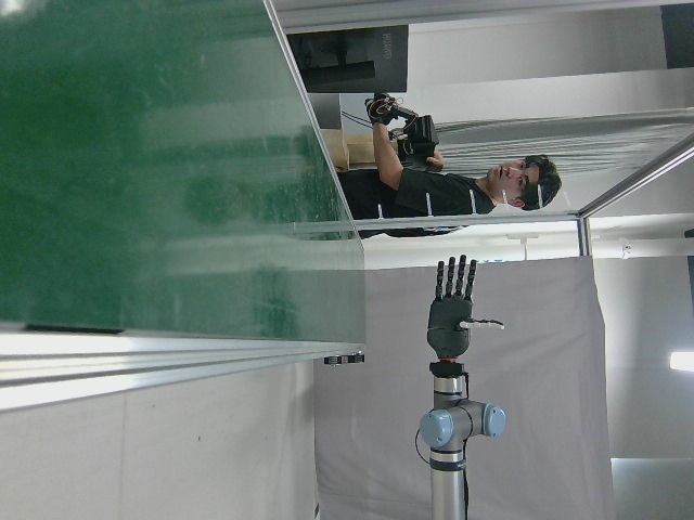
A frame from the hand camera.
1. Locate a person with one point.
[455, 191]
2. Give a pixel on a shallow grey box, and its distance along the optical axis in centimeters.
No shallow grey box in view
